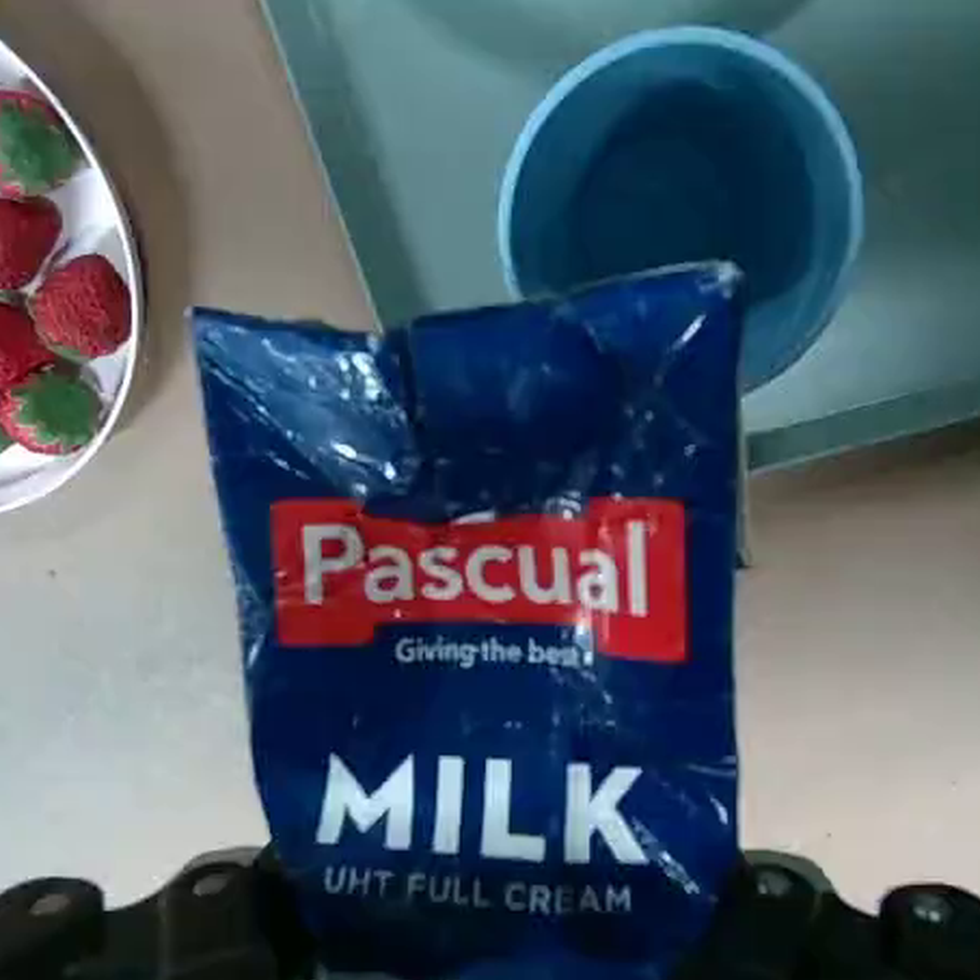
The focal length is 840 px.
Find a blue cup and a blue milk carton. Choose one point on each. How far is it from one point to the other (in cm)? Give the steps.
Blue cup: at (681, 201), depth ≈ 27.2 cm
Blue milk carton: at (488, 642), depth ≈ 10.2 cm
Offset in the image plane ≈ 12.9 cm
Depth offset = 27.2 - 10.2 = 17.0 cm
Distance = sqrt(offset in the image plane^2 + depth offset^2) = sqrt(12.9^2 + 17.0^2) = 21.3 cm
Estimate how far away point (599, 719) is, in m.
0.102
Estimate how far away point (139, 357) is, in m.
0.305
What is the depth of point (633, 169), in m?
0.269
